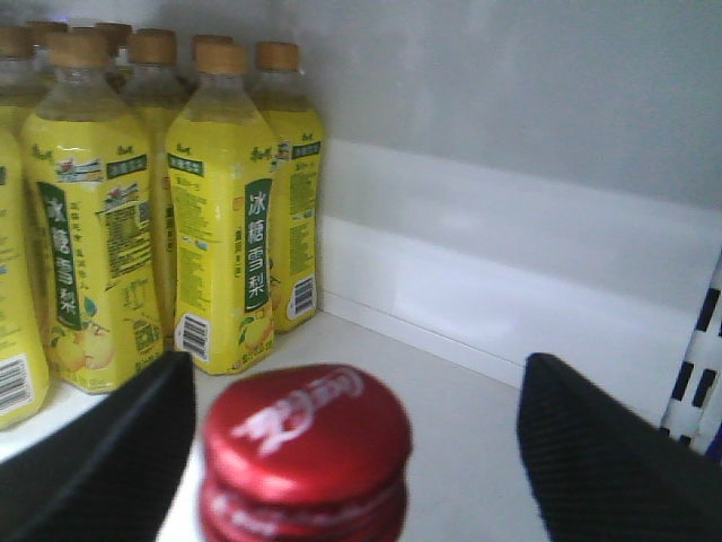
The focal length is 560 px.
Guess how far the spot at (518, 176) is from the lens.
35.7 centimeters
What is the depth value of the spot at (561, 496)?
10.0 centimeters
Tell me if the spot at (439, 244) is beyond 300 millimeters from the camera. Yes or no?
Yes
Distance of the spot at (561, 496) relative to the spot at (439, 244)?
30.6 centimeters
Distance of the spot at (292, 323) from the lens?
43.6 centimeters
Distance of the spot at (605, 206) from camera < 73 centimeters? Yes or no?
Yes
